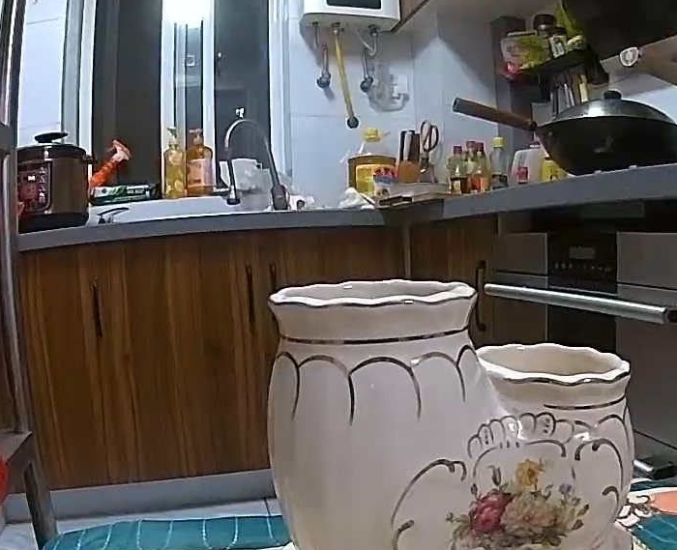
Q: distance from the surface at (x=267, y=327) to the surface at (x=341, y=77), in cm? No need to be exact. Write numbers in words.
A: one hundred seven centimetres
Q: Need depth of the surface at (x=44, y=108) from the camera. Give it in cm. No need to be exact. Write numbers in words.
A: one hundred seventy-nine centimetres
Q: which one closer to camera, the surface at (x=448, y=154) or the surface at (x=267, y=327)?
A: the surface at (x=267, y=327)
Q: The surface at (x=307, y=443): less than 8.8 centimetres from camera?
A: no
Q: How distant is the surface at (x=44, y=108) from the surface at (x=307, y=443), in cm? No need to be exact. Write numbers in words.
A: one hundred ninety-six centimetres
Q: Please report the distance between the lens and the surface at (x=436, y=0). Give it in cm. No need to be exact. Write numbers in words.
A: one hundred eighty-five centimetres
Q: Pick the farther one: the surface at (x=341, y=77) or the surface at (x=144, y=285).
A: the surface at (x=341, y=77)
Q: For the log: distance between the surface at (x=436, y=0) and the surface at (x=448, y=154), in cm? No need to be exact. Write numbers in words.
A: fifty-four centimetres
